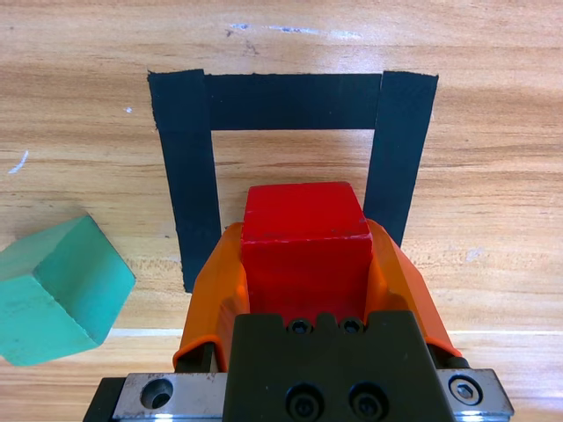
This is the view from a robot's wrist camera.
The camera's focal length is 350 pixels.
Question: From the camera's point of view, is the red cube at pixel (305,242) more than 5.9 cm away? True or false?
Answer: true

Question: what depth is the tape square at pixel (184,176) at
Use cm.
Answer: ~14.1 cm

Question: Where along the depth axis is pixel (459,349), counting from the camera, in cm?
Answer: ~19.4 cm

